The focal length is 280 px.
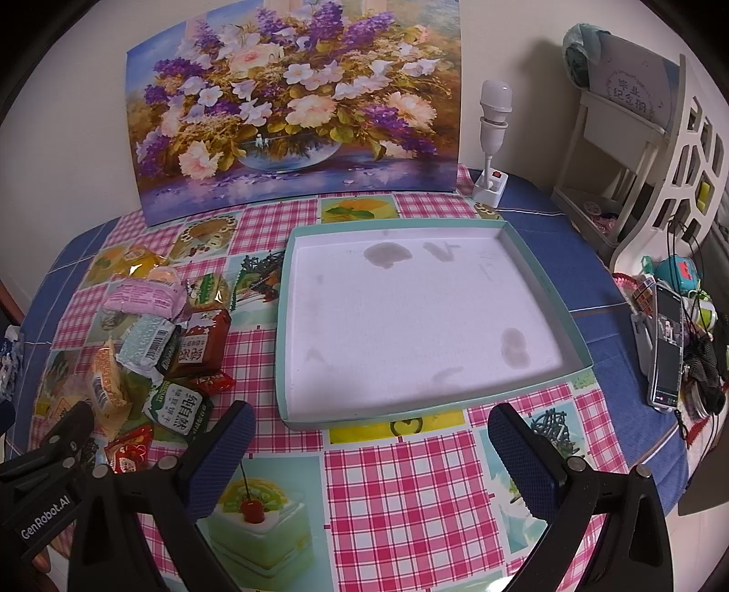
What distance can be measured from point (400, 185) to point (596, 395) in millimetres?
423

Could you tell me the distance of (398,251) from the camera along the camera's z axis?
1.114ft

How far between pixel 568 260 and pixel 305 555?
0.497m

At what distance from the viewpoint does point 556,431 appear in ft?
0.681

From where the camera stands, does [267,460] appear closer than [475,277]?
Yes

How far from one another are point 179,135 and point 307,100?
0.230 meters

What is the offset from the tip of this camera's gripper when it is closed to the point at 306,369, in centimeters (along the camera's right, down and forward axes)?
(-5.7, 0.7, 11.6)

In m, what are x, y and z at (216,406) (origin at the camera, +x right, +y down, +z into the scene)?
(-0.140, 0.078, 0.221)

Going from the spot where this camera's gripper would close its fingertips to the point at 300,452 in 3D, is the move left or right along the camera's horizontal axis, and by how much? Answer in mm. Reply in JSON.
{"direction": "left", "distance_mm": 56}

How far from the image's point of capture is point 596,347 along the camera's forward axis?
0.260 meters

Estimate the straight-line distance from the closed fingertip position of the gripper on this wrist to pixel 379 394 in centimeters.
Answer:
10.7

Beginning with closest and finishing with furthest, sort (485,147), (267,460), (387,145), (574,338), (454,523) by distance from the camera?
(454,523)
(267,460)
(574,338)
(485,147)
(387,145)

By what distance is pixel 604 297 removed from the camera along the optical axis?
1.021ft

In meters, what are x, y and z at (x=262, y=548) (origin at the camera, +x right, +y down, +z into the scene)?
(-0.081, 0.174, 0.149)

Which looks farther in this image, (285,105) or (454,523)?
(285,105)

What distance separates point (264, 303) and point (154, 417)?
0.556ft

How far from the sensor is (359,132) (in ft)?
1.215

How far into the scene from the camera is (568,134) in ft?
1.372

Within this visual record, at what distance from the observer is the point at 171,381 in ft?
0.695

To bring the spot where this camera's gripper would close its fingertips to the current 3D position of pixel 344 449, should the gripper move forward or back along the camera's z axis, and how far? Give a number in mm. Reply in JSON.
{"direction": "forward", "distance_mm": 76}

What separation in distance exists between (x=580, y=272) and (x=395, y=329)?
322 millimetres

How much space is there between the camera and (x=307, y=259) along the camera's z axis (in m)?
0.327

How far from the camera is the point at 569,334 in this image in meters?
0.248

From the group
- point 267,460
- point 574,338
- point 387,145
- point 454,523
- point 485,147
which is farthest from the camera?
point 387,145

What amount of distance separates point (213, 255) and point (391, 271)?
0.814 ft

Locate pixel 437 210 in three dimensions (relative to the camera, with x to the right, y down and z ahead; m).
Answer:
(0.107, -0.174, 0.408)
